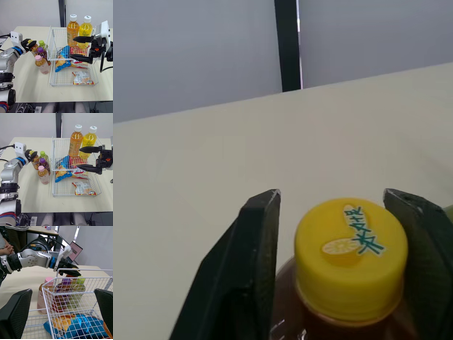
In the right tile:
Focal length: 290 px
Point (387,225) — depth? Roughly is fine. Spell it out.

Eight centimetres.

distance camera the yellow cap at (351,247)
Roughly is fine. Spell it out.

Seven centimetres.

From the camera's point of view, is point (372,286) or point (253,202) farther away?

Point (253,202).

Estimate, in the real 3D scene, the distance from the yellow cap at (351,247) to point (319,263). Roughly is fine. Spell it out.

One centimetre.

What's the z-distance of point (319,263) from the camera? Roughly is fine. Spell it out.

Seven centimetres.

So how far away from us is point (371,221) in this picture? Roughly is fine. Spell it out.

Eight centimetres.

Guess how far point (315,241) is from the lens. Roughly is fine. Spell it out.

Seven centimetres.

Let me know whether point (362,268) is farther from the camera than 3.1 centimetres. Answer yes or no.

Yes.

